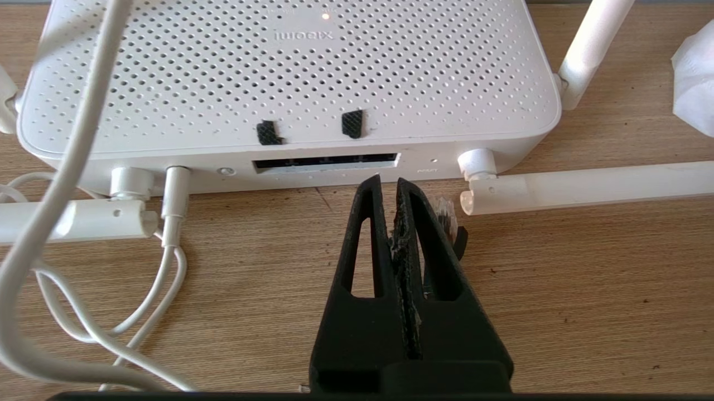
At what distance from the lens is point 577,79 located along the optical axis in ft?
0.51

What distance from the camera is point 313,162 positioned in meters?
0.14

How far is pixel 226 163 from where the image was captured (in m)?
0.14
